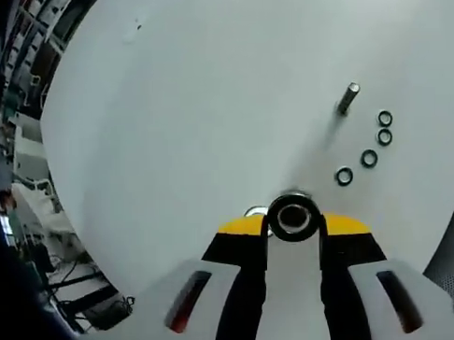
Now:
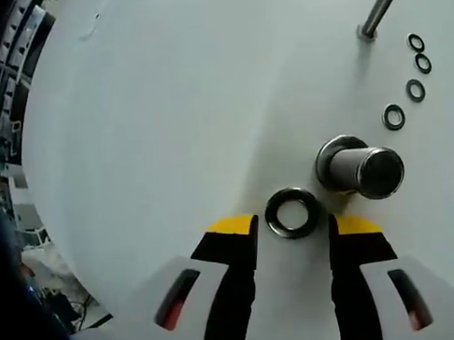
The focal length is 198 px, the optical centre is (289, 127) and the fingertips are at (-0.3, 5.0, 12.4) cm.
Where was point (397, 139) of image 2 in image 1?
[342, 192]
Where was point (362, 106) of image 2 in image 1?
[322, 165]
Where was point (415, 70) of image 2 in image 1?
[374, 142]
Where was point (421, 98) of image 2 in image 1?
[373, 165]
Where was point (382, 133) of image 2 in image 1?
[332, 185]
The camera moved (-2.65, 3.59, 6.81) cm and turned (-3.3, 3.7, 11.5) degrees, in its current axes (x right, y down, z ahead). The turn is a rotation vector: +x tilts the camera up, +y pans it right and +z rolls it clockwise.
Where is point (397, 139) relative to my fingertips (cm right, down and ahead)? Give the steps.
Match in image 1: (342, 192)
Lens distortion: too large to triangulate
Depth: about 13.1 cm
Right of the camera: about 8.0 cm
Down from the camera: about 0.9 cm
Offset = (right, down, depth) - fingertips = (8.0, 0.9, 13.1) - (-0.3, 5.0, 12.4) = (8.3, -4.1, 0.7) cm
Between the fingers? no
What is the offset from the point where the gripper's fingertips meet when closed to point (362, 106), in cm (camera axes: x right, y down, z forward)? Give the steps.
Match in image 1: (322, 165)
Lens distortion: small
Corrected for the turn = (322, 165) rotated by (3.3, -3.7, -11.5) degrees = (314, 147)
Disparity in x = 314 - 362 = -48 px
Pixels from centre = 314 - 289 = 25 px
Depth = (focal length * move right - pixels from centre * move ahead) / disparity = (198 * (-2.65) - 25 * 6.81) / (-48) = (-524.7 - 170.25) / (-48) = -694.95 / (-48) = 14.5 cm
Right of the camera: about 5.6 cm
Down from the camera: about -1.7 cm
Offset = (right, down, depth) - fingertips = (5.6, -1.7, 14.5) - (-0.3, 5.0, 12.4) = (5.9, -6.7, 2.1) cm
Between the fingers? no
